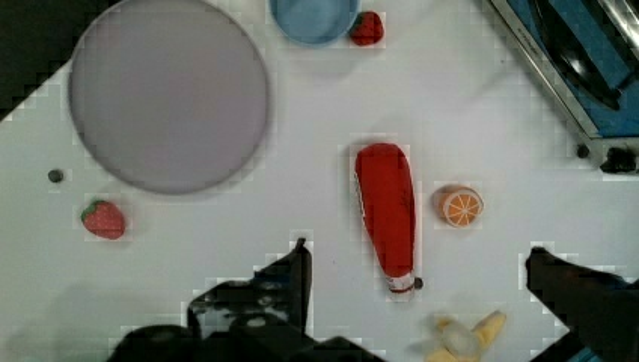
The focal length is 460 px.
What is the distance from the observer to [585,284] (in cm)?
13.4

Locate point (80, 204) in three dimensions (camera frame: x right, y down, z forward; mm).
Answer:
(-319, 36, 602)

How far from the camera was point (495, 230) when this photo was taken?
60.2cm

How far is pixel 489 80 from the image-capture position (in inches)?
23.95

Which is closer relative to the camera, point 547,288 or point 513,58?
point 547,288

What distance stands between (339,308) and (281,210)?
0.486 ft

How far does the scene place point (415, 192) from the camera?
60.4cm

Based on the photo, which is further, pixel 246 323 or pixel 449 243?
pixel 449 243

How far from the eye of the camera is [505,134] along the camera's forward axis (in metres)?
0.608

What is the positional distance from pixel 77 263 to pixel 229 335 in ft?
1.945

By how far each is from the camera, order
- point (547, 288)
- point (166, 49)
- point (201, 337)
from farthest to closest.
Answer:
point (166, 49) → point (547, 288) → point (201, 337)

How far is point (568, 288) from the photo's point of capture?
142mm

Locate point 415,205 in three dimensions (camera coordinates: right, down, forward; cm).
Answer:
(11.4, 3.8, 60.2)

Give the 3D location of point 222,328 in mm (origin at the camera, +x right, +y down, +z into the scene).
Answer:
(-23, 34, 103)

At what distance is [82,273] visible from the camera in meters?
0.605

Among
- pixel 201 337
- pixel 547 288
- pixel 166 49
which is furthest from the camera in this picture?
pixel 166 49

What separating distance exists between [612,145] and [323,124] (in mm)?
347

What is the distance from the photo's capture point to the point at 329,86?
0.606 m

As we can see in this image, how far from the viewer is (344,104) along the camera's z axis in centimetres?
60.8

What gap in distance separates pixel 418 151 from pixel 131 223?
38.6 centimetres

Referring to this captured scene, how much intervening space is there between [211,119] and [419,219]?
290 mm

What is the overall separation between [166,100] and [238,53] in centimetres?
10.1
